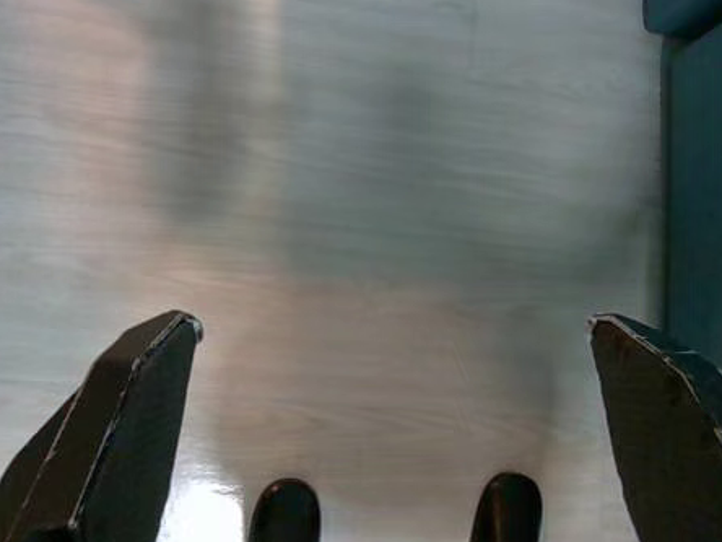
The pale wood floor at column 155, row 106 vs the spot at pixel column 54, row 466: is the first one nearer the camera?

no

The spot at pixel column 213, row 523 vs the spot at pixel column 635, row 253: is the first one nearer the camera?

yes

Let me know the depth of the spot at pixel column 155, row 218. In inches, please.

about 26.8 inches

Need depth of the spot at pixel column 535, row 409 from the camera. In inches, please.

about 28.1 inches

